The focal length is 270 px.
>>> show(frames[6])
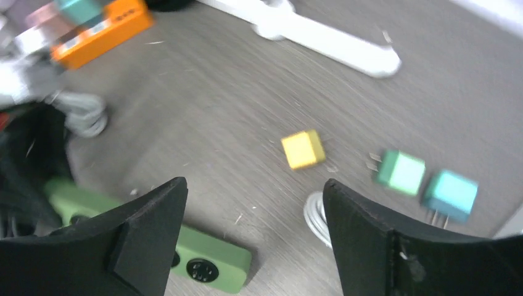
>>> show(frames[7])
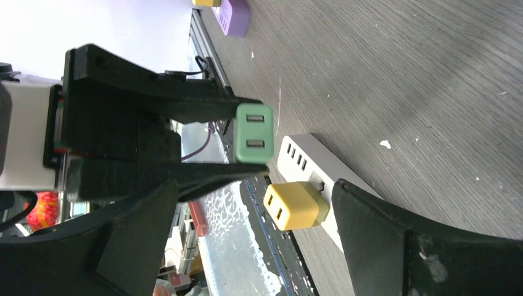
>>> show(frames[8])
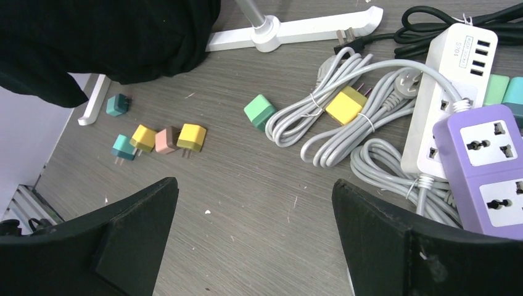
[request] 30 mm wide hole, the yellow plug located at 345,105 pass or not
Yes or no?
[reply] no
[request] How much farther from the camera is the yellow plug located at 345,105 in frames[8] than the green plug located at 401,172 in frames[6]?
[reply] 47 mm
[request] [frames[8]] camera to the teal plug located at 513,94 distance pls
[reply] 270 mm
